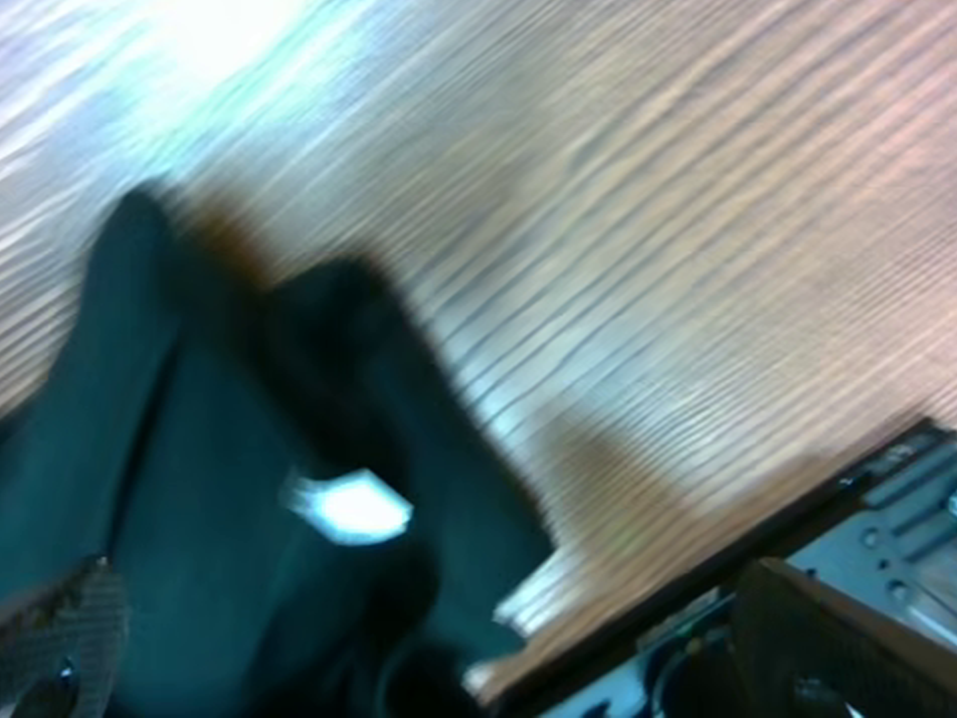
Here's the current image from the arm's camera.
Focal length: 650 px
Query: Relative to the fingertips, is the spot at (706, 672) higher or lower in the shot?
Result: Lower.
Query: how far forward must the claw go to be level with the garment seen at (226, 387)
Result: 0.144 m forward.
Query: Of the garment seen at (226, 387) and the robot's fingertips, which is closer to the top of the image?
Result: The garment seen at (226, 387).
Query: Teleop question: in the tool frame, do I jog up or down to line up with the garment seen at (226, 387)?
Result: Down.
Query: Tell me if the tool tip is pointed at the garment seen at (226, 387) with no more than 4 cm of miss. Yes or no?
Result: No.
